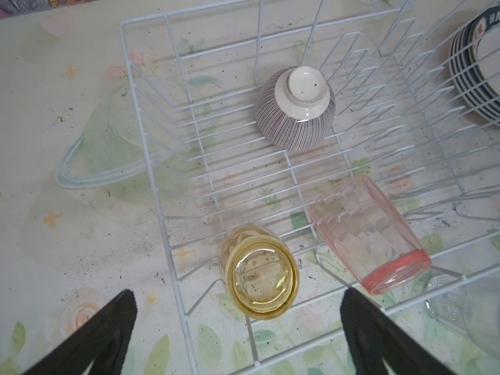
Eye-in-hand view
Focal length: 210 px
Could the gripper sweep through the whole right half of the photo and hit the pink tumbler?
Yes.
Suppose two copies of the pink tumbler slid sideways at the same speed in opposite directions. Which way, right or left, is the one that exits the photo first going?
Right.
